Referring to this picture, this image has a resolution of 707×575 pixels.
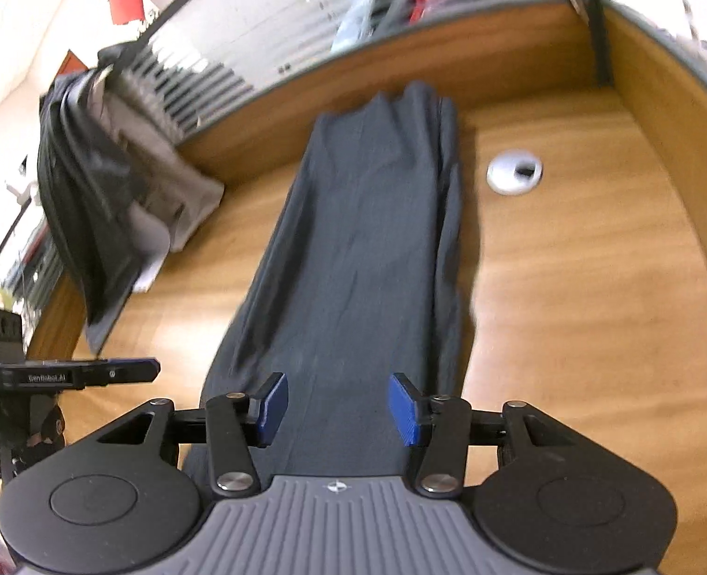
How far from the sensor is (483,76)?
0.378 meters

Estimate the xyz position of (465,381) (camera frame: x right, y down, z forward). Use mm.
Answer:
(82, 68, 236)

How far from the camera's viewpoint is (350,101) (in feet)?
1.532

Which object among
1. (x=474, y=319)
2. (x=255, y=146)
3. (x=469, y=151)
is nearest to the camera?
(x=474, y=319)

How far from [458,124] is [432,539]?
0.457m

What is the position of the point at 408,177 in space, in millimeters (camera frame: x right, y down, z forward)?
(58, -116, 349)

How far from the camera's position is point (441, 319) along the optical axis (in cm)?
26.8

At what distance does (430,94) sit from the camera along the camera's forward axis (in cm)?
39.9

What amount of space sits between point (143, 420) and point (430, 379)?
21.1 centimetres

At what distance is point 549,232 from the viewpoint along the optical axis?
0.258 meters

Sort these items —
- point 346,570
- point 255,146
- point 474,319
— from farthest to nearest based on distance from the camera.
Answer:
point 255,146 → point 474,319 → point 346,570

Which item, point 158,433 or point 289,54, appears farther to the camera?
point 289,54

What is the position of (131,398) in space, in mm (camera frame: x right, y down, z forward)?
(-375, 183, 475)

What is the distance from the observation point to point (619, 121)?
267mm

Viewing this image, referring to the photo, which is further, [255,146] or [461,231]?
[255,146]

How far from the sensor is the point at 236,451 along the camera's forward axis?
65 millimetres

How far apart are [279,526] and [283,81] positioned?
0.549 meters

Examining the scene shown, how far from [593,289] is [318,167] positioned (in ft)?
1.139

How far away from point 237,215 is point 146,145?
25.3 cm

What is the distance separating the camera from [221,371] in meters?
0.349

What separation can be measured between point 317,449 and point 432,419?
200 mm

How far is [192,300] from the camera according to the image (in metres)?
0.524

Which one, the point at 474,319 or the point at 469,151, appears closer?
the point at 474,319
